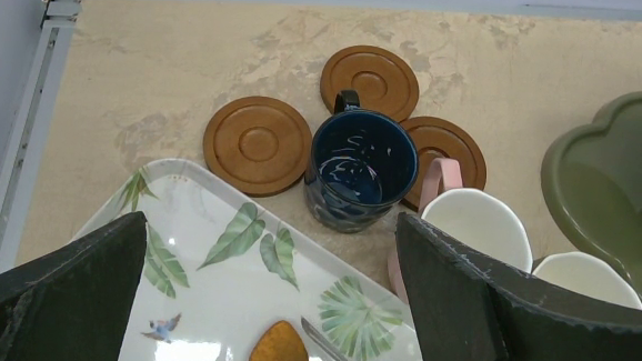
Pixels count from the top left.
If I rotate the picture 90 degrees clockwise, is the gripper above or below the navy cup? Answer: above
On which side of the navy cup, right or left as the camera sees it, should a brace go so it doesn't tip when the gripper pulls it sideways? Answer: left
